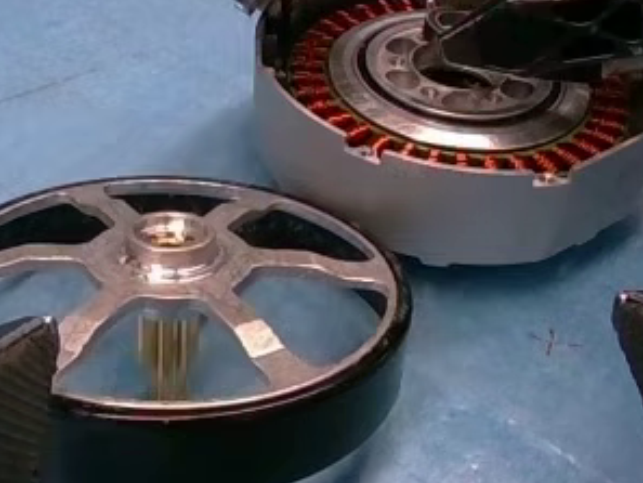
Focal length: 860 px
Looking at this photo, is the point at column 561, row 135 or the point at column 113, row 76 farther from where the picture was taken?
the point at column 113, row 76
Find the distance between the point at column 200, row 224 and the camera.
Close to 14.0 cm.
The point at column 423, row 250 or the point at column 133, row 55, which one's closer?
I'd say the point at column 423, row 250.
Estimate depth: the point at column 182, row 206.
It's roughly 15.3 cm from the lens.
Give the depth of the point at column 321, row 388 relative to the camera.
Maybe 11.9 cm.
